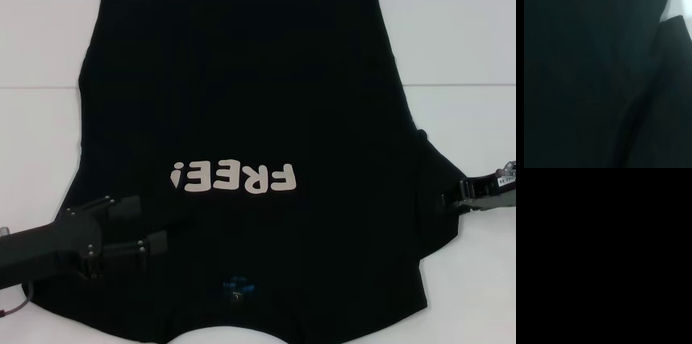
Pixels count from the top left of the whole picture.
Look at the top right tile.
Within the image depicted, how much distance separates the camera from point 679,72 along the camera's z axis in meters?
0.228

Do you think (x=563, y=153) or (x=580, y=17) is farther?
(x=580, y=17)

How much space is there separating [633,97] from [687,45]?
5.1 cm

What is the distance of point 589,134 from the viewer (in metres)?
0.228

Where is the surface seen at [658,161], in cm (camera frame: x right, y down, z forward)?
(3.1, 4.8, 21.0)

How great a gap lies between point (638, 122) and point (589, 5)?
0.105 m

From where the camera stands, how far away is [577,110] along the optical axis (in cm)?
23.6

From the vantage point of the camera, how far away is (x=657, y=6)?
25.0cm

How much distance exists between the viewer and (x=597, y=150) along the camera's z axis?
8.74 inches

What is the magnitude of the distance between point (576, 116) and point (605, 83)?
0.102 feet

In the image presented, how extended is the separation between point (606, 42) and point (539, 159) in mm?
98

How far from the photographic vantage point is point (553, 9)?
0.275 metres

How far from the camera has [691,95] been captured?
0.723 feet

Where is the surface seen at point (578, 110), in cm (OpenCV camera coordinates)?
(-2.1, 1.9, 23.6)

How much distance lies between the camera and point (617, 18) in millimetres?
256
